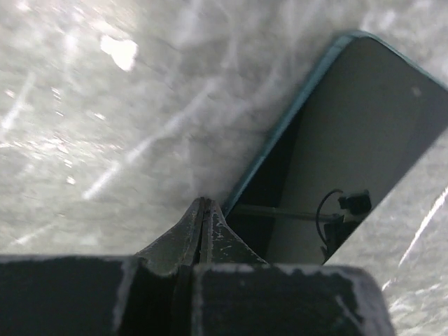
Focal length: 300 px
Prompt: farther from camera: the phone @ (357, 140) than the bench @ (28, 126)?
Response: Yes.

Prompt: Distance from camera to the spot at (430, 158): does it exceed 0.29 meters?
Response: No.

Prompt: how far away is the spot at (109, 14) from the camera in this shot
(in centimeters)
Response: Around 10.6 centimeters.

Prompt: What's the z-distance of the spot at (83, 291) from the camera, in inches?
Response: Around 1.2 inches.

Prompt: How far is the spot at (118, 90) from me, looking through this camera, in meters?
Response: Around 0.119 meters.

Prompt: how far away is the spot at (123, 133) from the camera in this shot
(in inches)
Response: Around 5.0 inches.

